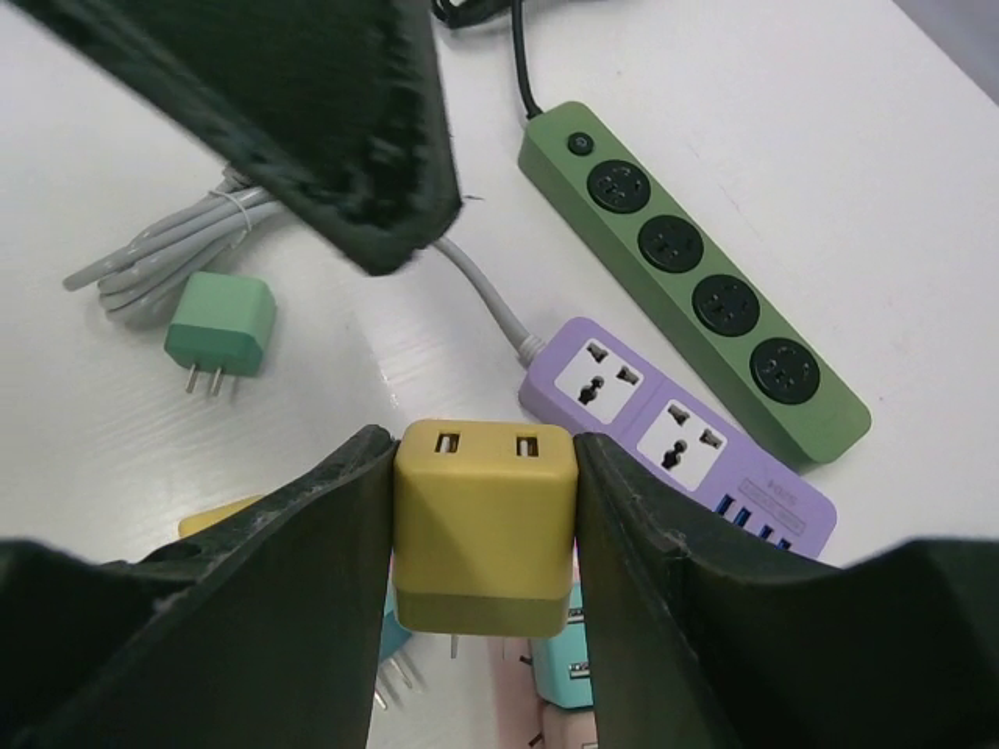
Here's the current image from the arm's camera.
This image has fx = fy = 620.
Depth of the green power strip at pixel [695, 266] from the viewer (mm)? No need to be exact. 329
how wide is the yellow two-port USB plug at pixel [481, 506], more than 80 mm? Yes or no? no
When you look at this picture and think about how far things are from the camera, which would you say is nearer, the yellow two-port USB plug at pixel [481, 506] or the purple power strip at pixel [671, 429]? yellow two-port USB plug
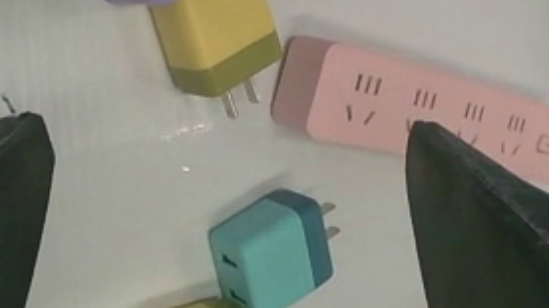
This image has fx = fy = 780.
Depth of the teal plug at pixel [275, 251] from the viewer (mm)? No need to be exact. 327
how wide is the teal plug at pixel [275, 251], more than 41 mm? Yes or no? yes
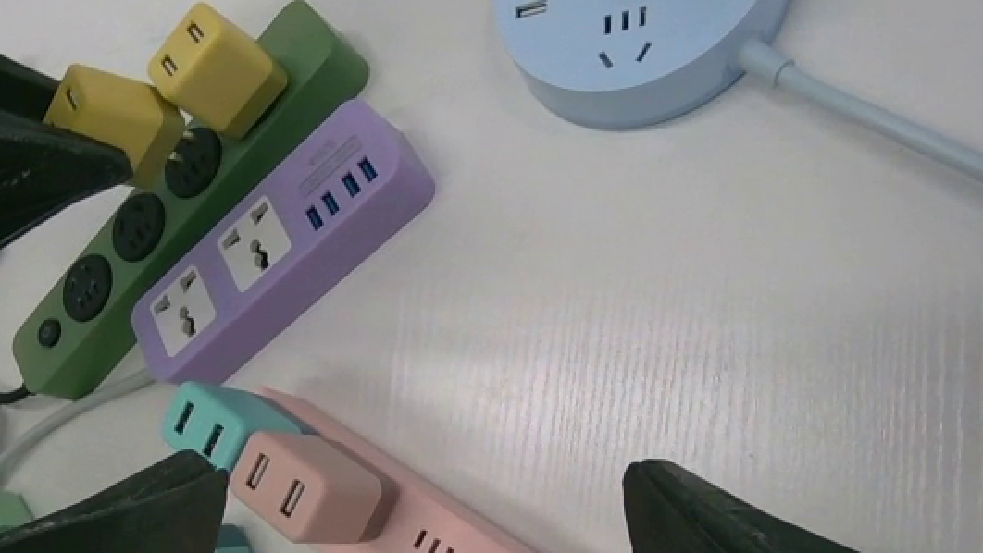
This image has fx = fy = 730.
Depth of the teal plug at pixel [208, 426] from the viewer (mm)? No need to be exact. 261
